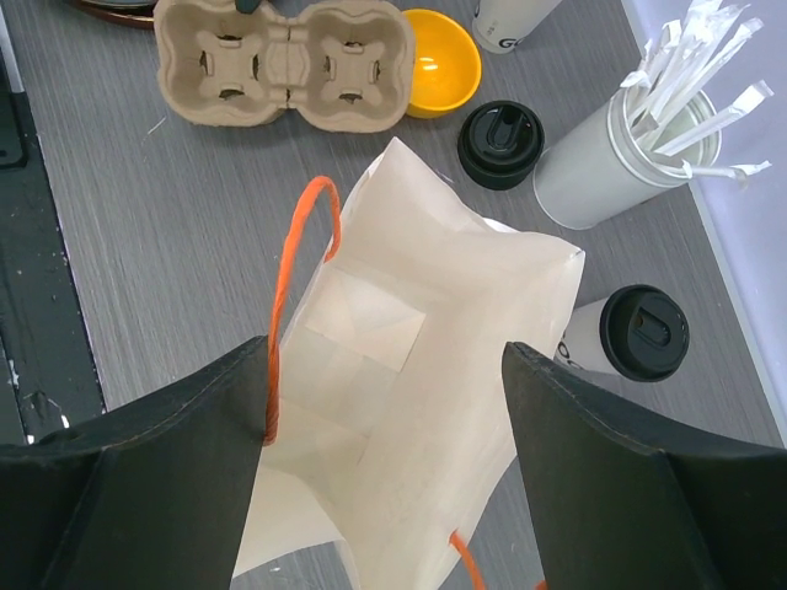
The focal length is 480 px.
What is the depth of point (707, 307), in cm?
59.3
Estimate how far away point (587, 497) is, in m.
0.09
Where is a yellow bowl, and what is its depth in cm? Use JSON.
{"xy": [446, 76], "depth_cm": 51.8}
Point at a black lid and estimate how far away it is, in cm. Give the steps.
Pixel: (501, 135)
Edge pixels: (468, 174), (532, 111)
Apparent size = sqrt((532 - 468)^2 + (174 - 111)^2) = 90 px
Physical size ≈ 9.1 cm
Depth = focal length * physical size / apparent size = 480 * 9.1 / 90 = 48.5 cm
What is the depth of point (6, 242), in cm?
41.1
